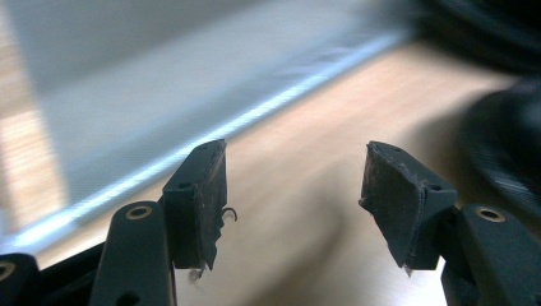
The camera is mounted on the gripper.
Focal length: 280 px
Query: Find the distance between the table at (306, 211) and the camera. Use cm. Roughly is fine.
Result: 12
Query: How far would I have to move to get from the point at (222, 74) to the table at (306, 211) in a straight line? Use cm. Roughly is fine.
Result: 10
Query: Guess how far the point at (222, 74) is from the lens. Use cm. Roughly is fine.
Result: 17
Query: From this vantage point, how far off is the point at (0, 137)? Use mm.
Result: 145
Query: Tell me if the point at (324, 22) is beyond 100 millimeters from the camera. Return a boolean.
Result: True
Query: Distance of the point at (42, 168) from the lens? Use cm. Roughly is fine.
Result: 14
